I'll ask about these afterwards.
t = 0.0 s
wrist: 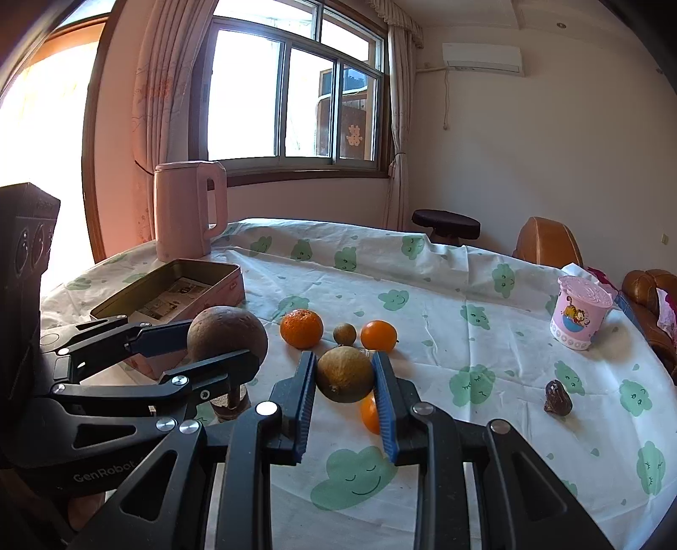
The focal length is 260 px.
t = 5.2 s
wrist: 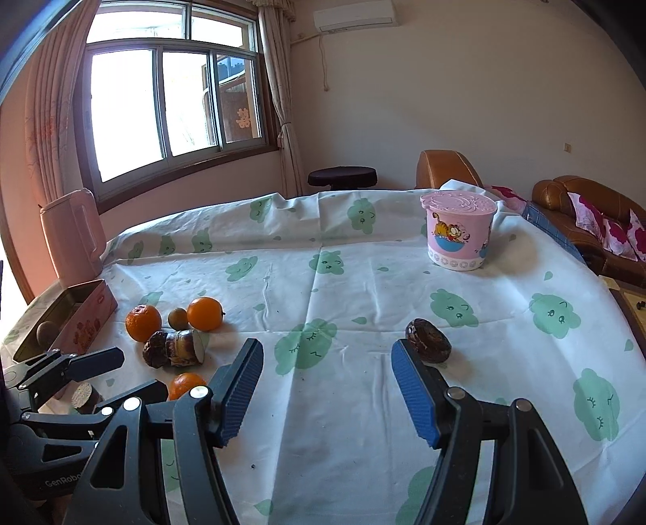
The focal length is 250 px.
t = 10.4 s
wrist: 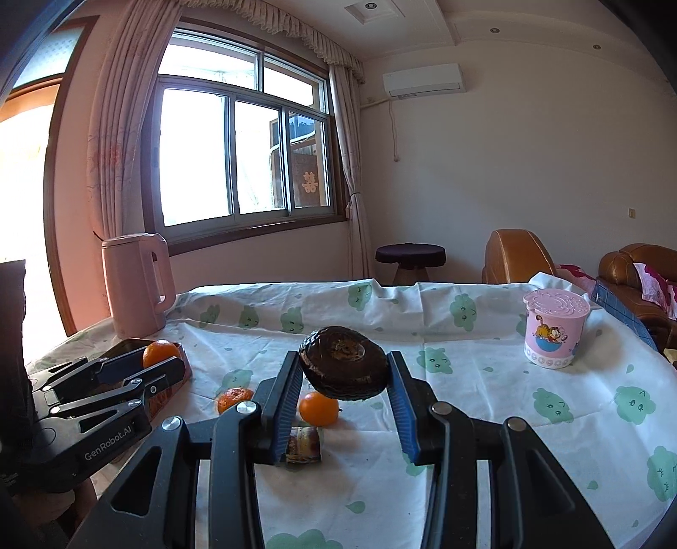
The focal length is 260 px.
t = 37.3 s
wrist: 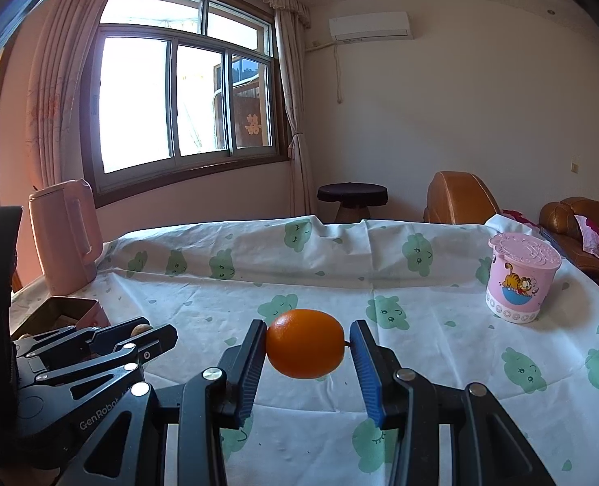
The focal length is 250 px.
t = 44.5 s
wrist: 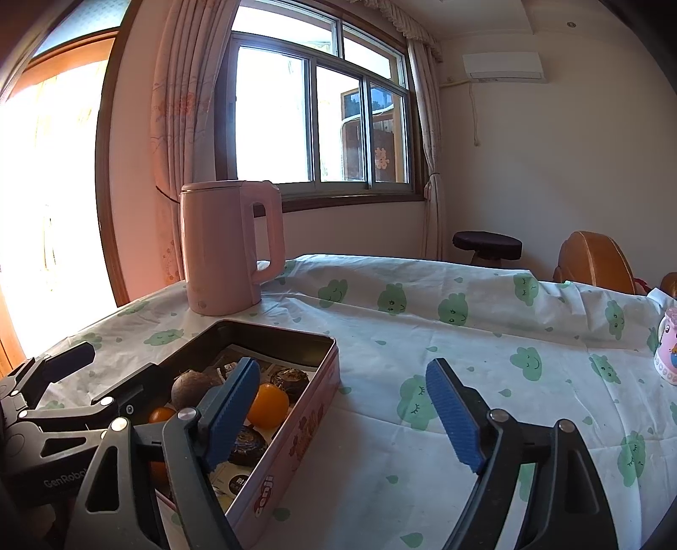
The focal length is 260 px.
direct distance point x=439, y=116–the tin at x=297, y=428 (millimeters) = 2591
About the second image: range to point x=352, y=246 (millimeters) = 365
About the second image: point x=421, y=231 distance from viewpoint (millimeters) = 371
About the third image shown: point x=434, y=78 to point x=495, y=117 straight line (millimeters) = 689
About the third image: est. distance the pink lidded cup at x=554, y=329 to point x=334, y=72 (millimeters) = 2714
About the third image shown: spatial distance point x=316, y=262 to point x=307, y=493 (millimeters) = 2040
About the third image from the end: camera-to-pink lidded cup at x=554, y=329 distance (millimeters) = 241
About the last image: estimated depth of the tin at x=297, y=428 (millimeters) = 159
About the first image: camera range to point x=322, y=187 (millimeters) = 1743
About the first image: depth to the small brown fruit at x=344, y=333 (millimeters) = 281
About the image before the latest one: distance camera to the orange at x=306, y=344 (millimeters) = 104
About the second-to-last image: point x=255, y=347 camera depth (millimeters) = 96
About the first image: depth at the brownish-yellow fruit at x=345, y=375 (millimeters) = 103
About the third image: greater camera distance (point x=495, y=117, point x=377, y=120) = point x=377, y=120
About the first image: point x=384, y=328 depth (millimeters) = 273
